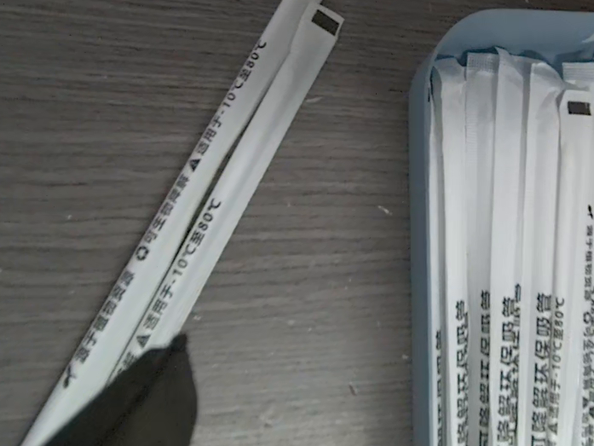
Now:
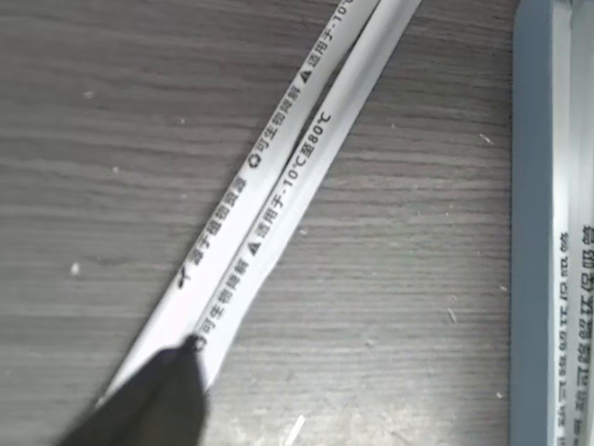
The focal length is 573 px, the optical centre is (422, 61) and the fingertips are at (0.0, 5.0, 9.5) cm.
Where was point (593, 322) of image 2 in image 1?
[490, 387]
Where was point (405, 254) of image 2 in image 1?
[303, 331]
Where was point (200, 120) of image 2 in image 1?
[87, 214]
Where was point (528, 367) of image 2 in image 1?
[426, 437]
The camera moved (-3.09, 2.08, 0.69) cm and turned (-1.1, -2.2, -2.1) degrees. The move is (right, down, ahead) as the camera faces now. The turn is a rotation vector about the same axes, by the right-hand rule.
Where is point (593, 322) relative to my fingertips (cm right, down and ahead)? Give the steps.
In image 1: (490, 387)
Lens distortion: small
With the camera's turn undone = (490, 387) rotated by (1.1, 2.2, 2.1) degrees = (500, 377)
Shift in x = 500 - 593 = -93 px
Pixels from centre = 500 - 422 = 78 px
Depth = (focal length * move right - pixels from centre * move ahead) / shift = (573 * (-3.09) - 78 * 0.69) / (-93) = (-1770.57 - 53.82) / (-93) = -1824.39 / (-93) = 19.6 cm
Right of the camera ≈ 5.9 cm
Down from the camera ≈ 8.4 cm
From the fingertips = (right, down, depth) - fingertips = (5.9, 8.4, 19.6) - (0.0, 5.0, 9.5) = (5.9, 3.4, 10.1) cm
Is that point where the fingertips would close? no
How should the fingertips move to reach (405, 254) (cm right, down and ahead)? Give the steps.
In image 1: (303, 331)
Lens distortion: small
With the camera's turn undone = (303, 331) rotated by (1.1, 2.2, 2.1) degrees = (317, 312)
Shift in x = 317 - 405 = -88 px
Pixels from centre = 317 - 422 = -105 px
Depth = (focal length * move right - pixels from centre * move ahead) / shift = (573 * (-3.09) - (-105) * 0.69) / (-88) = (-1770.57 - (-72.45)) / (-88) = -1698.12 / (-88) = 19.3 cm
Right of the camera ≈ -0.6 cm
Down from the camera ≈ 6.1 cm
From the fingertips = (right, down, depth) - fingertips = (-0.6, 6.1, 19.3) - (0.0, 5.0, 9.5) = (-0.6, 1.1, 9.8) cm
Is that point where the fingertips would close? no
